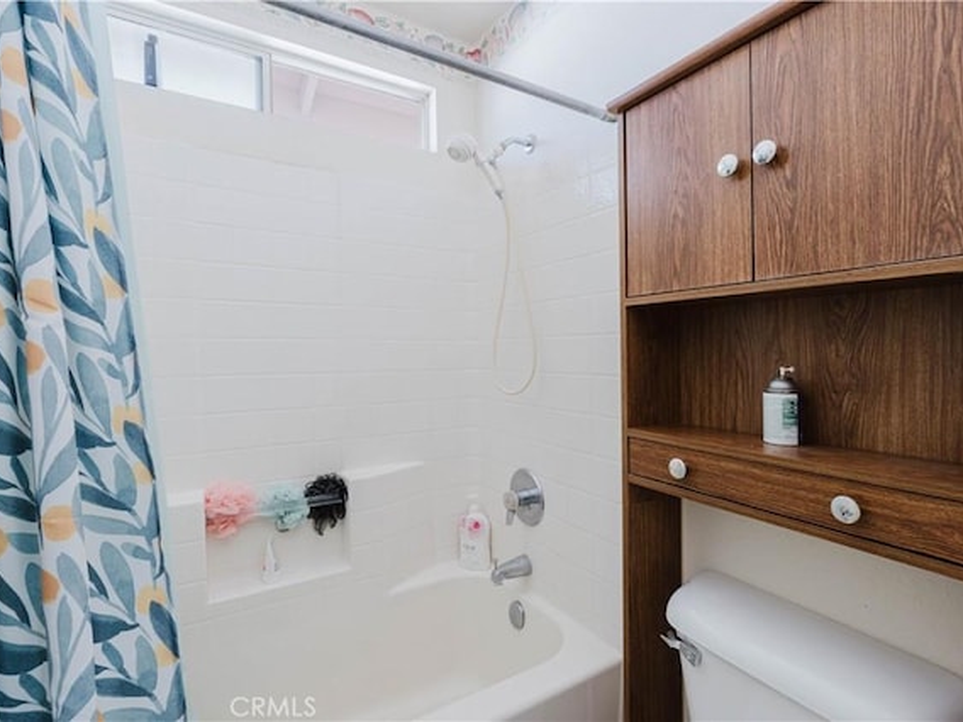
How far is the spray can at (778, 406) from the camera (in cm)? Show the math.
Opposite edges: (781, 366), (780, 446)
True size ≈ 14.0 cm
Apparent size = sqrt((781 - 780)^2 + (446 - 366)^2) = 80 px
Focal length ≈ 500 px
Distance = focal length * true size / apparent size = 500 * 14.0 / 80 = 87.5 cm
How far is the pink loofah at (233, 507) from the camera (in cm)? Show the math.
Opposite edges: (225, 483), (225, 537)
True size ≈ 16.6 cm
Apparent size = 537 - 483 = 54 px
Distance = focal length * true size / apparent size = 500 * 16.6 / 54 = 153.7 cm
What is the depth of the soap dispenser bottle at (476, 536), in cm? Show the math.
Opposite edges: (473, 502), (475, 570)
True size ≈ 26.2 cm
Apparent size = sqrt((475 - 473)^2 + (570 - 502)^2) = 68 px
Distance = focal length * true size / apparent size = 500 * 26.2 / 68 = 192.6 cm
